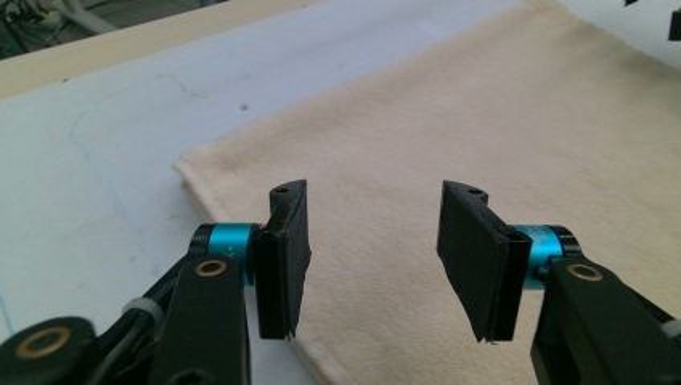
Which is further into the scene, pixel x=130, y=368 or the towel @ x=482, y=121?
The towel @ x=482, y=121.

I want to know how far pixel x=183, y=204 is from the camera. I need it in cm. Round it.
18 centimeters.

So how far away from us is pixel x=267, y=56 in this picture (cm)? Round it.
27 centimeters.

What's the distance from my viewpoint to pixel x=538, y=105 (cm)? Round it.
25 centimeters.

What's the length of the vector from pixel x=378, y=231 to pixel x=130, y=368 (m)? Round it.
0.13 meters.

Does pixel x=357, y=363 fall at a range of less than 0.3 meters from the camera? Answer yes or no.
Yes.

